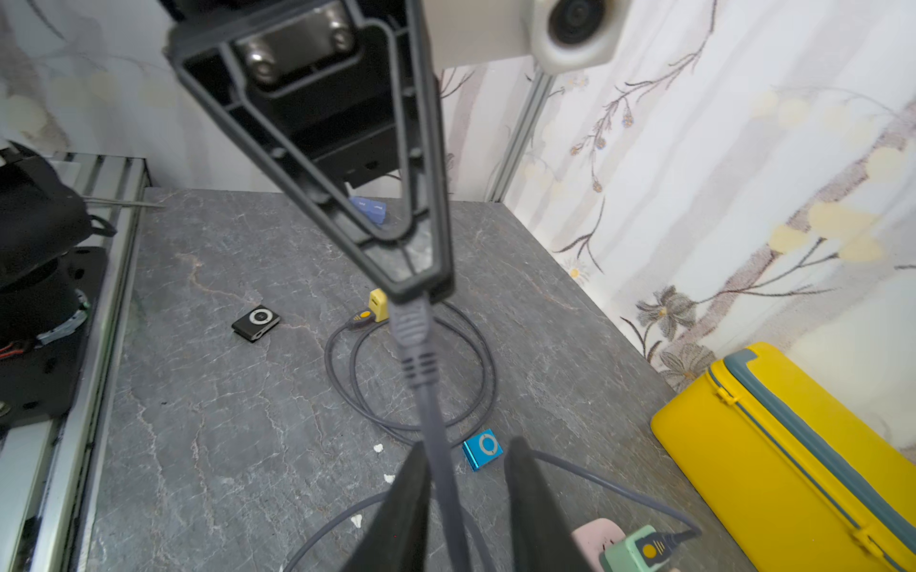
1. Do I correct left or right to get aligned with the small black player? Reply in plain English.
Should be left.
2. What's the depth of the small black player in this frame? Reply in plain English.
The camera is 0.382 m from the small black player.
